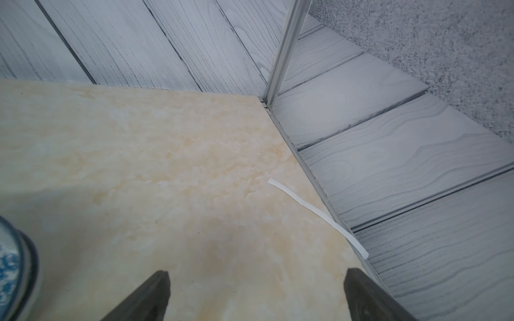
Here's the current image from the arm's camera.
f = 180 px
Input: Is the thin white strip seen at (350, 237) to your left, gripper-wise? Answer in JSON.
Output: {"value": false}
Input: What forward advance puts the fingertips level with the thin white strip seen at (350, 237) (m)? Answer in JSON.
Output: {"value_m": 0.165}
